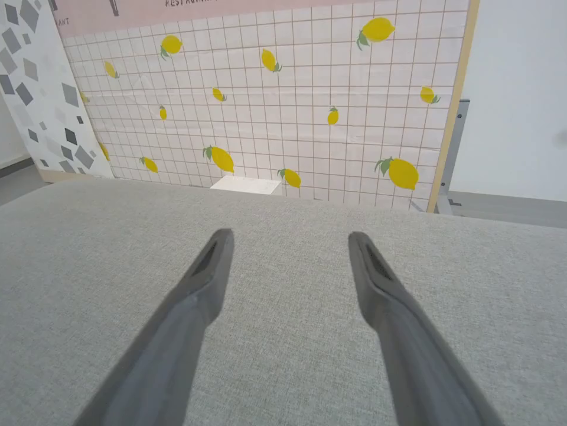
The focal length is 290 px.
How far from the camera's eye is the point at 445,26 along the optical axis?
0.630 meters

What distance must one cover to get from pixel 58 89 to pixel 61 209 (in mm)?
985

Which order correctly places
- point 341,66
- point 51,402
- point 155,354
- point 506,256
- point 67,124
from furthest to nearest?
point 67,124 > point 341,66 > point 506,256 > point 51,402 > point 155,354

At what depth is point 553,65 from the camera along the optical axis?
723 mm

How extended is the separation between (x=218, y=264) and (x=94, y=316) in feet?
0.697

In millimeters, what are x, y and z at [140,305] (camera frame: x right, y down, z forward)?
(-120, 78, 246)

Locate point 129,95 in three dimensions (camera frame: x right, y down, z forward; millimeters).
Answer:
(-539, -411, 1007)

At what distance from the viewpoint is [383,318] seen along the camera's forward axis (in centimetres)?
7.8

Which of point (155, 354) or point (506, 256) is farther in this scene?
point (506, 256)

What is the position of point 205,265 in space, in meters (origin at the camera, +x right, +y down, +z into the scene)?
(-0.025, 0.017, 0.093)

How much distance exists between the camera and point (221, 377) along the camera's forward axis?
19.1 centimetres

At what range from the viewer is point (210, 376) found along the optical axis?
0.192 metres

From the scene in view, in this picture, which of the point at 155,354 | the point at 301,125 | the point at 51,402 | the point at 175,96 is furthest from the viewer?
the point at 175,96

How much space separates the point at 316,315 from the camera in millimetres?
228

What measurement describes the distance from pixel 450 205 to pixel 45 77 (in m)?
1.567

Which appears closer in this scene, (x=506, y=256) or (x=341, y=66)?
(x=506, y=256)

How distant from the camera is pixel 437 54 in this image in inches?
25.99

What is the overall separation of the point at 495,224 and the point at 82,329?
0.430 metres

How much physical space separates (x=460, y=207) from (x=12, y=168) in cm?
232.3

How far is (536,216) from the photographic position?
91.5 cm

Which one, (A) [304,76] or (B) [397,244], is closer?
(B) [397,244]

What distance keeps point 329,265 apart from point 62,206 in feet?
1.362

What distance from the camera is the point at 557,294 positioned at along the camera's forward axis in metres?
0.233
